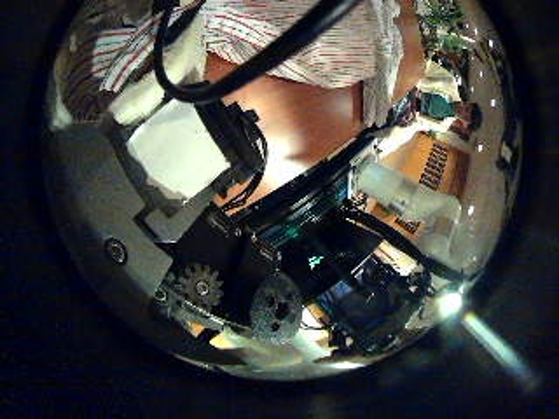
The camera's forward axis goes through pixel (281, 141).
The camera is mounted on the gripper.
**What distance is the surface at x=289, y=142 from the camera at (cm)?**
roughly 13.0 cm

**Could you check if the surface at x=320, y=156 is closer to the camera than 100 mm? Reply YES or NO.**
NO

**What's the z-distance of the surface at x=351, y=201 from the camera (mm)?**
roughly 363 mm

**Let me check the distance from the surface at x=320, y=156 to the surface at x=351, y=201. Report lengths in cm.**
roughly 31.8 cm

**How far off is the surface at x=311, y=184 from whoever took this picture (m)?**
roughly 0.277 m

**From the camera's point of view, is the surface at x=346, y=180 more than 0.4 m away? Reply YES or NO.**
NO

